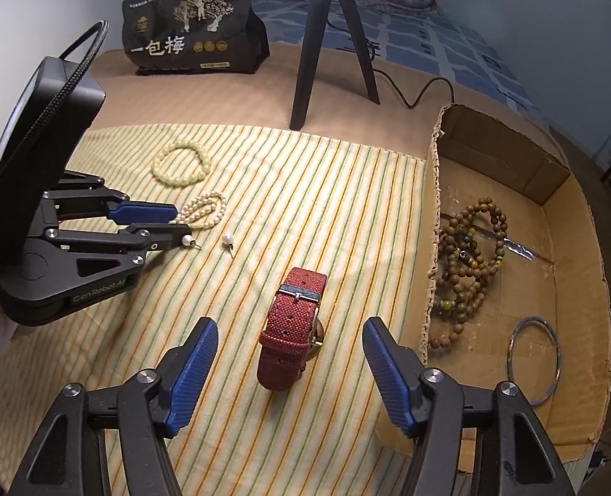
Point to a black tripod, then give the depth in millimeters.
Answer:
(315, 36), 201 millimeters

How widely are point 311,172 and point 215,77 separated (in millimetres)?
235

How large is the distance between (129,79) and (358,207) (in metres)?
0.436

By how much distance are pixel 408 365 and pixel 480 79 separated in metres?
0.619

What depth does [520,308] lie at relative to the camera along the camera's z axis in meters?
0.163

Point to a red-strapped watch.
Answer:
[294, 326]

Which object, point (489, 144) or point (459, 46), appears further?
point (459, 46)

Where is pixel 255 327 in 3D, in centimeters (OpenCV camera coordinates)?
(-3.0, 4.8, 15.9)

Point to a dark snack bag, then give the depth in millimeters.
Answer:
(193, 29), 263 millimeters

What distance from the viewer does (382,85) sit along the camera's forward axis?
1.025ft

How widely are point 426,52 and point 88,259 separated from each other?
2.196 ft

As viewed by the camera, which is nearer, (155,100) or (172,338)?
(172,338)

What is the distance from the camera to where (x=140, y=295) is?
16.3 centimetres

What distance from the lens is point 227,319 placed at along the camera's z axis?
0.161 meters

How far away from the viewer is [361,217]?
0.200 m

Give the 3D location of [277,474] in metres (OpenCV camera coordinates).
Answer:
(-0.014, 0.129, 0.117)

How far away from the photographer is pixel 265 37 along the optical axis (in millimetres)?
306

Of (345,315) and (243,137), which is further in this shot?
(243,137)

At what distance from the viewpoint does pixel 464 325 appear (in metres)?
0.157

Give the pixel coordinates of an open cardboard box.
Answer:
(565, 203)

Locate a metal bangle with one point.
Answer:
(536, 360)

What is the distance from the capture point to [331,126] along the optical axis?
261 mm
